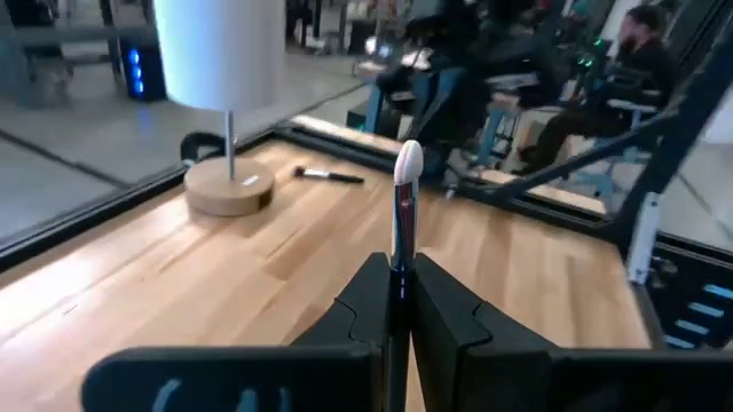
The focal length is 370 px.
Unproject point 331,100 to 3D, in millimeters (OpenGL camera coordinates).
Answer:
(-408, 1172, -3993)

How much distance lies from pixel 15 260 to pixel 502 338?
1.846 ft

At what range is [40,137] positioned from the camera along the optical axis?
2.78 m

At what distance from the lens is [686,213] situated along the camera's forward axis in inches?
117.08

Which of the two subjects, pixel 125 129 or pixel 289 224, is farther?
pixel 125 129

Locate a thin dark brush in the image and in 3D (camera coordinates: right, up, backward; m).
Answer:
(400, 218), at (0.009, -0.003, -0.104)

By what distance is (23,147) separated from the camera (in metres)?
2.63

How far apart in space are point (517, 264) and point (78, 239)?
61.3 centimetres

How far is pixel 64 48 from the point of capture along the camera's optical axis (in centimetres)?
367.5

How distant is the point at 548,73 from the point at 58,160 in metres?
3.21

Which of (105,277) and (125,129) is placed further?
(125,129)

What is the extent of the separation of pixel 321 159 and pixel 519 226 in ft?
1.36

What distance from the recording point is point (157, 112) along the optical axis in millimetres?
3488

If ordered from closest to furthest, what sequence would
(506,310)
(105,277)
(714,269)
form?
1. (105,277)
2. (506,310)
3. (714,269)

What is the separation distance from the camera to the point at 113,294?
406 mm

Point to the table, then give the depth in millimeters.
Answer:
(504, 269), 562 millimeters

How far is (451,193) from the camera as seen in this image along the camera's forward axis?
72.8cm

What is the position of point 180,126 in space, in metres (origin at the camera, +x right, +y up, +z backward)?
(-1.701, 0.743, -3.317)

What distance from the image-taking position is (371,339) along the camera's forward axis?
6.0 centimetres
